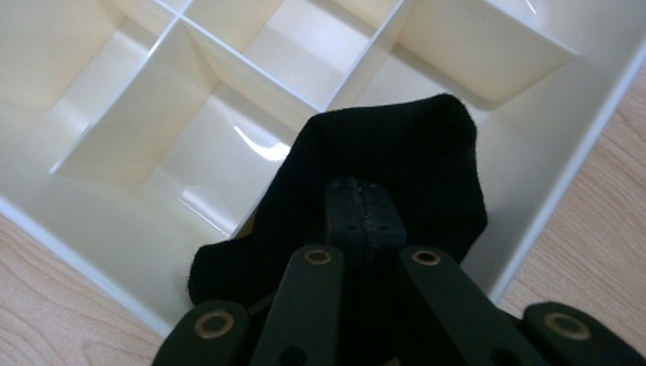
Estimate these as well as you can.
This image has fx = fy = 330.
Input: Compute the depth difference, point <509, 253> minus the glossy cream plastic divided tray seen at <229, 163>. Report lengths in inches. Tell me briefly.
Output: Just about -3.0 inches.
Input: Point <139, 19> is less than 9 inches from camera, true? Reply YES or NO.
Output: YES
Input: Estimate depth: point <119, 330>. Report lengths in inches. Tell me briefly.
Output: About 5.6 inches from the camera.
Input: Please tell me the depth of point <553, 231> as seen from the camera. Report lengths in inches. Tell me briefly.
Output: 5.8 inches.
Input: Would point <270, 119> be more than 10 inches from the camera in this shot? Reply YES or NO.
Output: NO
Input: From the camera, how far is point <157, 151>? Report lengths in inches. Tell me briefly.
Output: Its depth is about 5.6 inches.
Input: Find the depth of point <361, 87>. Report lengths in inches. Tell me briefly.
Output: Point <361, 87> sits about 5.7 inches away.
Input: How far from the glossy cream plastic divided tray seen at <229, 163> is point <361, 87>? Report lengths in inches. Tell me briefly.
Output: 2.7 inches
